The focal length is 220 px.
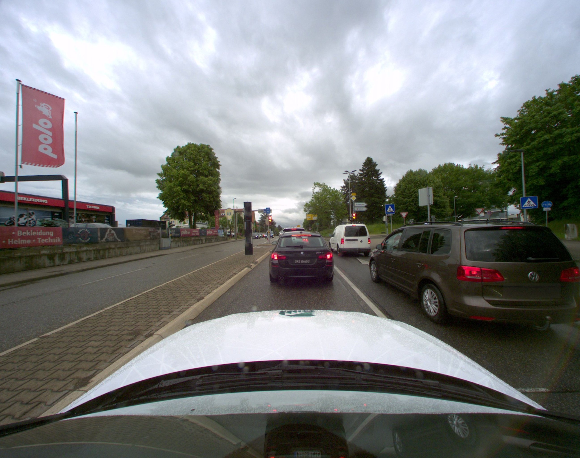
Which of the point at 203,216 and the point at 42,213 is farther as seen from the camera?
the point at 203,216

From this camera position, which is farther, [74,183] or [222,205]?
[222,205]

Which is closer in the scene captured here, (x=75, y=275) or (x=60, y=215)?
(x=75, y=275)

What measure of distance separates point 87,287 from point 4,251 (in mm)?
6949

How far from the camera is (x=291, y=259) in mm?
5566

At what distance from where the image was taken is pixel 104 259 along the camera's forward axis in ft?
45.8

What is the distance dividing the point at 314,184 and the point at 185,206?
104 ft

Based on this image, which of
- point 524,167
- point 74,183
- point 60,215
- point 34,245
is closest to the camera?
point 34,245

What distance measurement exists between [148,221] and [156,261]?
2637 centimetres

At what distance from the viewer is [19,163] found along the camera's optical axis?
35.2 ft

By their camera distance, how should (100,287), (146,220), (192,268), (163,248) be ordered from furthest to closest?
(146,220)
(163,248)
(192,268)
(100,287)

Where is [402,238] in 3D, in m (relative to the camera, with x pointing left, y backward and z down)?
(-2.32, -4.64, 0.24)

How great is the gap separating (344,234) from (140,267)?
33.9 feet

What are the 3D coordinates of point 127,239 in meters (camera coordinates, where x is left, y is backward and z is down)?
(12.69, -16.54, 0.88)

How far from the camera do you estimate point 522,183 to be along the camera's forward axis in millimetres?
21754

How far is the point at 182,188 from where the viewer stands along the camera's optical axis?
35.0m

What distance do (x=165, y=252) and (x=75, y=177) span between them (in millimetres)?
7926

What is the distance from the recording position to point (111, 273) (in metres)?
9.03

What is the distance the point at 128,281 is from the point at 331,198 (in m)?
47.6

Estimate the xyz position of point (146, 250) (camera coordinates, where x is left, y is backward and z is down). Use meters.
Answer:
(12.45, -18.35, 1.92)

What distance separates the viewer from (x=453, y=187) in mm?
63805

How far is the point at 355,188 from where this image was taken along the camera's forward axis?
232 ft

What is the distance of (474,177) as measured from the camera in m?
60.3
